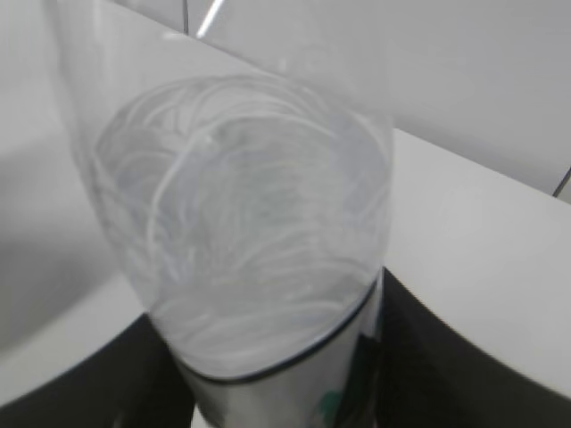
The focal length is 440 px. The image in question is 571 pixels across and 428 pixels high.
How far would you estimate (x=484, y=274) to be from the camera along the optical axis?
10.95 inches

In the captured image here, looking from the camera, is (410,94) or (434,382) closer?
(434,382)

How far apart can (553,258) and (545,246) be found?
0.010m

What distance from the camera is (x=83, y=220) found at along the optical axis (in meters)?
0.278

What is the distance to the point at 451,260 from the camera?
0.932 ft

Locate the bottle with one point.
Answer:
[250, 241]

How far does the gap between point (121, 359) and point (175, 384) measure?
1.8 centimetres

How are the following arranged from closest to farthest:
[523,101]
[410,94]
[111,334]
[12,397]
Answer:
[12,397]
[111,334]
[523,101]
[410,94]

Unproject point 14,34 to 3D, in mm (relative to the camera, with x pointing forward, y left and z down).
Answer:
(468, 289, -174)

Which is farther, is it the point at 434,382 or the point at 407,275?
the point at 407,275

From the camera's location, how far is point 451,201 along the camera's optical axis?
1.082 ft

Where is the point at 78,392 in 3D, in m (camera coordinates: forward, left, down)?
(0.066, 0.031, 0.029)

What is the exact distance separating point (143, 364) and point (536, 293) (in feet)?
0.872

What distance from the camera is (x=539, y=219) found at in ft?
1.062

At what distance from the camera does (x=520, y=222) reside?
0.319 metres

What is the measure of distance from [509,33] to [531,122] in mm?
70

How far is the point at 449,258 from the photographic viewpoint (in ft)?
0.935

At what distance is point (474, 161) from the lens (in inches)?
15.10
